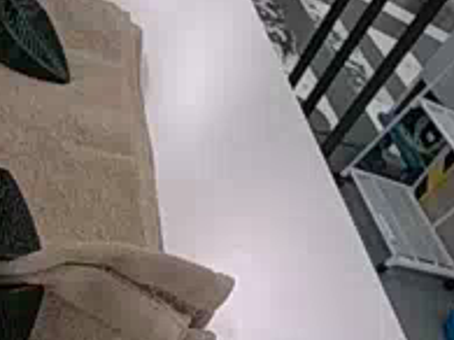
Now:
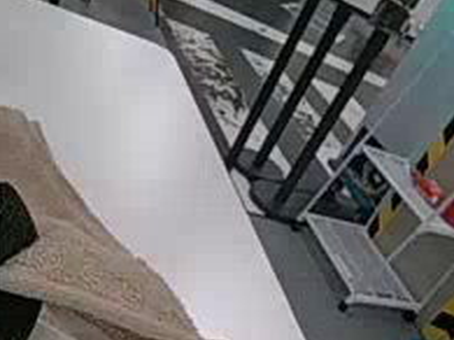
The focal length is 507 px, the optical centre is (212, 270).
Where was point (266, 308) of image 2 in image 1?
[340, 250]
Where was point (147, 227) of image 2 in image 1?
[208, 146]
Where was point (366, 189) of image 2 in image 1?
[417, 147]
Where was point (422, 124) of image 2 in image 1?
out of view
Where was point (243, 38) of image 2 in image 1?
out of view
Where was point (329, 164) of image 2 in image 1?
[379, 118]
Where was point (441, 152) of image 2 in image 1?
out of view
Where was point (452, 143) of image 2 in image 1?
out of view
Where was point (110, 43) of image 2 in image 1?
out of view
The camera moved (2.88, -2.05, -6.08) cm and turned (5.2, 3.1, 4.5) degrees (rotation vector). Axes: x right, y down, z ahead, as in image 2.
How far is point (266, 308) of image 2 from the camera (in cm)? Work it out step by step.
In image 1: (340, 250)
Lens distortion: small
With the camera's turn undone = (340, 250) rotated by (-5.2, -3.1, -4.5) degrees = (311, 287)
Shift in x = 311 - 266 = 45 px
Pixels from centre = 311 - 212 = 99 px
Depth = (focal length * move right - pixels from centre * move ahead) / shift = (507 * 2.88 - 99 * (-6.08)) / 45 = (1460.16 - (-601.92)) / 45 = 2062.08 / 45 = 45.8 cm
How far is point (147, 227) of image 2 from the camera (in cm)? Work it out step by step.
In image 1: (208, 146)
Lens distortion: small
With the camera's turn undone = (208, 146) rotated by (-5.2, -3.1, -4.5) degrees = (173, 195)
Shift in y = 195 - 227 = -32 px
Pixels from centre = 195 - 270 = -75 px
Depth = (focal length * move down - pixels from centre * move ahead) / shift = (507 * (-2.05) - (-75) * (-6.08)) / (-32) = (-1039.35 - 456) / (-32) = -1495.35 / (-32) = 46.7 cm
